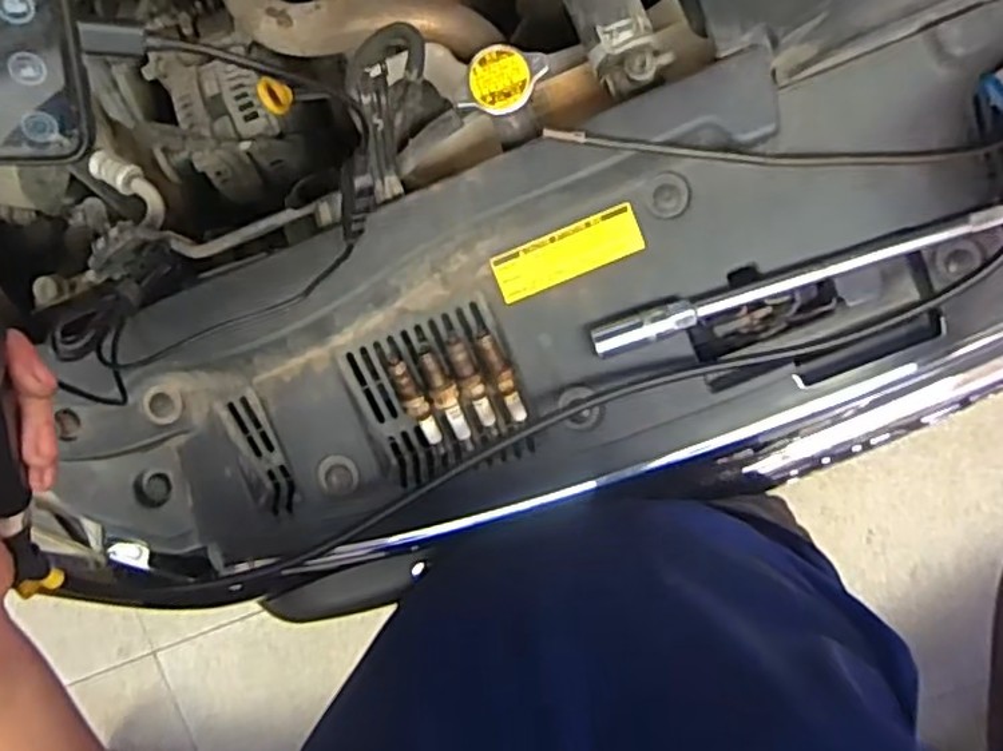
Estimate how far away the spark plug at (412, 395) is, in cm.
54.7
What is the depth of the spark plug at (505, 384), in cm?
53.7
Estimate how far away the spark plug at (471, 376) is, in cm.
54.1
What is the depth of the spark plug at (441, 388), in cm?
53.5
